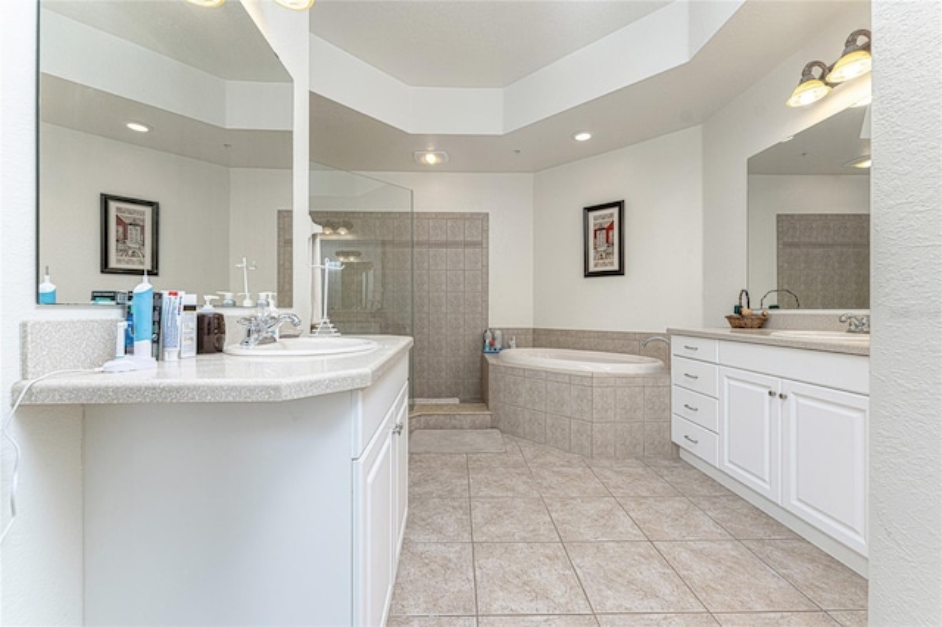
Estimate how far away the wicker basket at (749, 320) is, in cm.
257.0
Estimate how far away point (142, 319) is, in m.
0.992
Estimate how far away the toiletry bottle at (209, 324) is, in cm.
124.1
